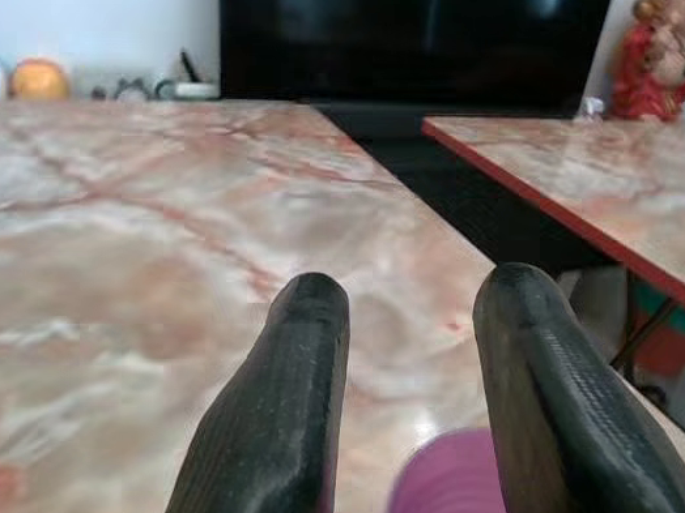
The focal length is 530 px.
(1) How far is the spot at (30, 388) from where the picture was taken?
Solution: About 10.5 inches
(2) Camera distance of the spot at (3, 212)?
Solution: About 16.7 inches
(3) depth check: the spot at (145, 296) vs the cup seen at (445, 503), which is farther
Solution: The spot at (145, 296)
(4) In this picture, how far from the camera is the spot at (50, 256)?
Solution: About 14.7 inches
